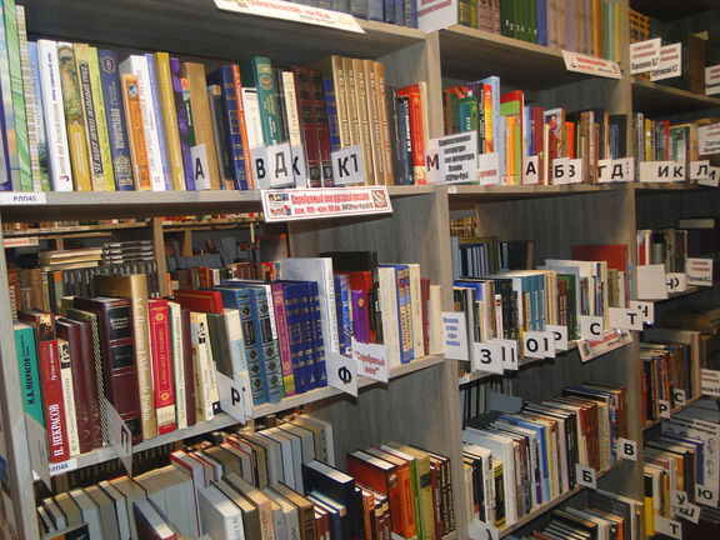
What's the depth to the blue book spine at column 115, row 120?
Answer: Around 42.7 in.
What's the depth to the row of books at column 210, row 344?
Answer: Around 46.3 in.
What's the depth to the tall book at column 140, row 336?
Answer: Around 42.8 in.
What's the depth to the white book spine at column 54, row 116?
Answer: Around 40.5 in.
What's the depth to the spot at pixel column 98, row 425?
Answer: Around 41.7 in.
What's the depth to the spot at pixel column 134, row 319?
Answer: Around 42.5 in.
